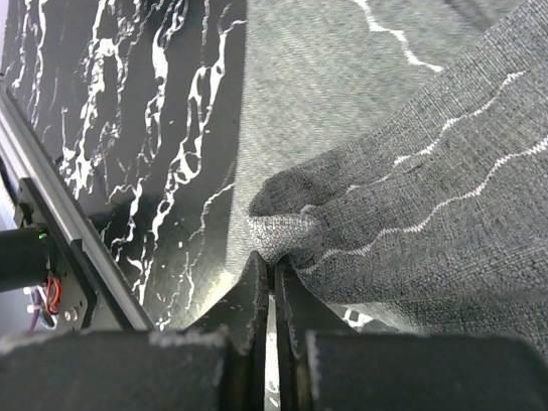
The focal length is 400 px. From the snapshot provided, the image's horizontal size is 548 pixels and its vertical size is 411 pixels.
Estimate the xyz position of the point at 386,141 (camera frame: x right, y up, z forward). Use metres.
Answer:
(0.045, 0.026, 0.157)

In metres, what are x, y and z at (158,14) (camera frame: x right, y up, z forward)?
(-0.080, 0.133, 0.275)

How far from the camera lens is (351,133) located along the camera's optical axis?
176mm

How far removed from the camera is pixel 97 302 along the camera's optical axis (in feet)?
1.220

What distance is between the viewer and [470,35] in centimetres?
13.9

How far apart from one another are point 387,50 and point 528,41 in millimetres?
50

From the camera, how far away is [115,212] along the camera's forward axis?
33.9 centimetres

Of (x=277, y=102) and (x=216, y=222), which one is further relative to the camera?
(x=216, y=222)

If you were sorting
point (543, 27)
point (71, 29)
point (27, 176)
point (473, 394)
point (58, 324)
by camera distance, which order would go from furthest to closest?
point (27, 176) > point (58, 324) > point (71, 29) > point (543, 27) > point (473, 394)

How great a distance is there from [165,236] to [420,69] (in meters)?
0.210

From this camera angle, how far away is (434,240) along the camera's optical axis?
0.443ft

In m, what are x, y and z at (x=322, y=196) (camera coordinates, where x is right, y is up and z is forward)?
(0.020, 0.003, 0.162)

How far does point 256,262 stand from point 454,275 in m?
0.064

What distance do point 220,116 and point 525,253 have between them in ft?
0.591

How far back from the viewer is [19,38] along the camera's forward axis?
455mm

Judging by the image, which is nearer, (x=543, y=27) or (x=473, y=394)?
(x=473, y=394)

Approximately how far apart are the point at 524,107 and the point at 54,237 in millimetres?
421

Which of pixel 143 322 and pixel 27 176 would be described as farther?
pixel 27 176

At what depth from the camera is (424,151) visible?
0.147 meters

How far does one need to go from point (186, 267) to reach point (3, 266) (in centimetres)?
22.3

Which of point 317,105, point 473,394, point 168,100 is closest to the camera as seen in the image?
point 473,394

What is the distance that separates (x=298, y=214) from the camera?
0.155 meters

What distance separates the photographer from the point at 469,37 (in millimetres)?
139
